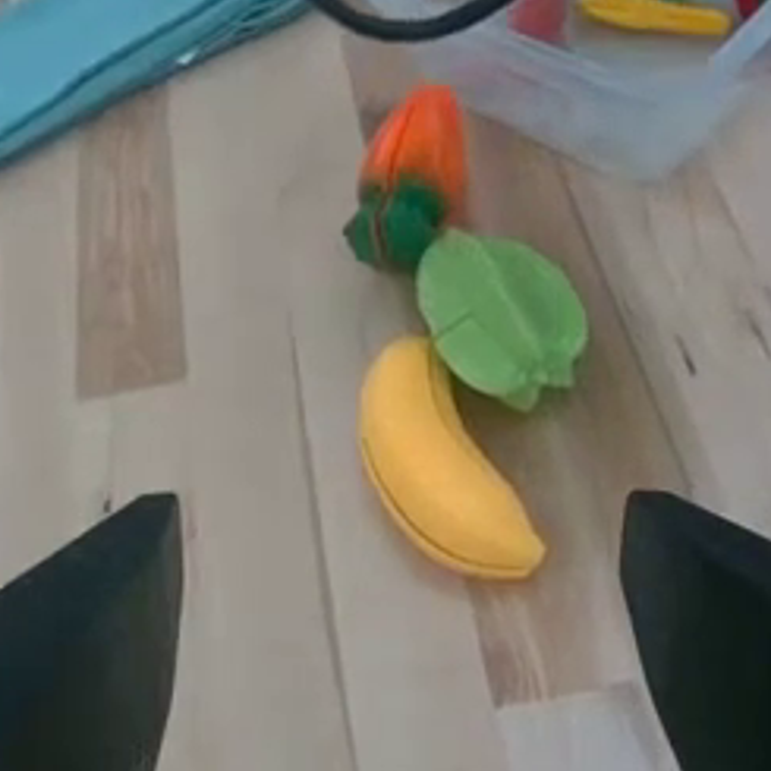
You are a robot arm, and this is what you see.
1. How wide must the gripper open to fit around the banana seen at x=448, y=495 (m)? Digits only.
0.033
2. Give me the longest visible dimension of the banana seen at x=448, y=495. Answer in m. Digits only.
0.082
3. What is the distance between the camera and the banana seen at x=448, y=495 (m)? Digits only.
0.319
